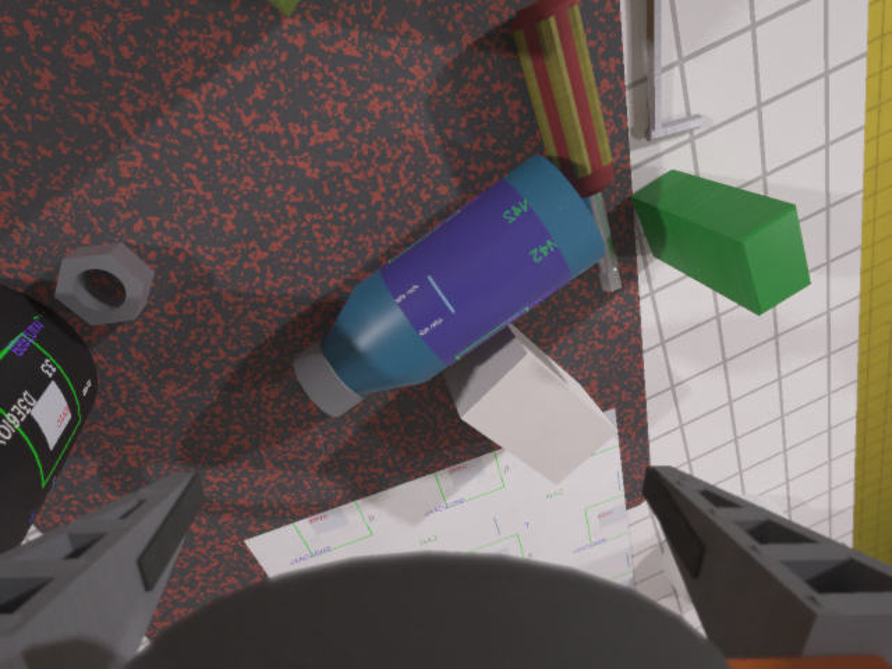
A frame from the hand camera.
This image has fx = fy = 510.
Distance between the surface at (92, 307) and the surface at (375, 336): 10 cm
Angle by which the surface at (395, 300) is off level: 48°
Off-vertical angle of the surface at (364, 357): 58°
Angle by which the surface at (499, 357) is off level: 90°
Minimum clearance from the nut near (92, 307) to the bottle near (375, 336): 6 cm
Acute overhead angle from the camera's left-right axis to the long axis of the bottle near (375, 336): 34°
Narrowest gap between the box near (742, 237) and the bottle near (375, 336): 3 cm
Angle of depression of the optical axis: 60°
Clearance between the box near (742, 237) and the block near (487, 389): 7 cm
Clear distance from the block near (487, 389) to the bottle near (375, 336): 1 cm
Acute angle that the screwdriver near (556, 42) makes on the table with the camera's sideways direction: 68°
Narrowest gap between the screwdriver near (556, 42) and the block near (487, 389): 4 cm
